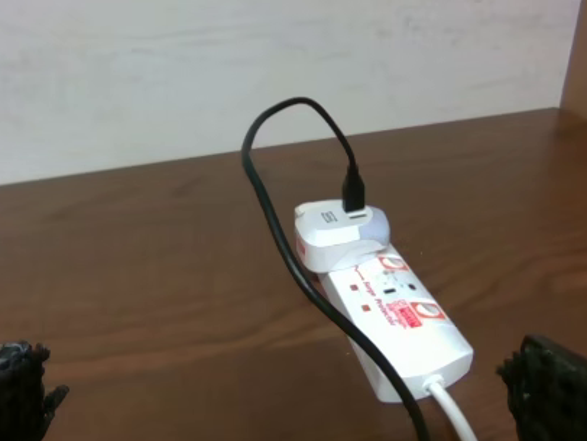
required lateral move for the white adapter @ (343, 237) - Right
the white adapter @ (343, 237) ahead of fingertips along the gripper's axis - 9 inches
